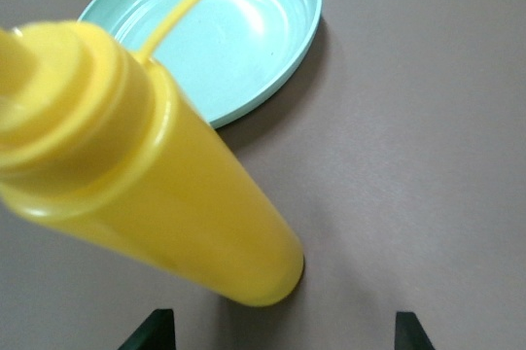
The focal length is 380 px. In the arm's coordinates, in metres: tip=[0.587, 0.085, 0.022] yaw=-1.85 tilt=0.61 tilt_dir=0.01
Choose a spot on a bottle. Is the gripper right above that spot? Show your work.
Bottle: pixel (111, 162)
Going straight down, the gripper lands at: (302, 326)
Error right in the picture ≈ -0.008 m
Error up in the picture ≈ 0.017 m
Picture right, in the arm's axes = (cos(yaw), sin(yaw)) = (cos(-1.85), sin(-1.85)) = (-0.276, -0.961)
Picture up, in the arm's axes = (-sin(yaw), cos(yaw)) = (0.961, -0.276)
Move = error right * picture right + error up * picture up = -0.008 * (-0.276, -0.961) + 0.017 * (0.961, -0.276) = (0.019, 0.003) m
Goal = tip + move = (0.587, 0.085) + (0.019, 0.003) = (0.606, 0.088) m
Length of the move = sqrt(0.019^2 + 0.003^2) = 0.019 m
Lined up (within 0.02 m)? 0.019 < 0.02, so yes
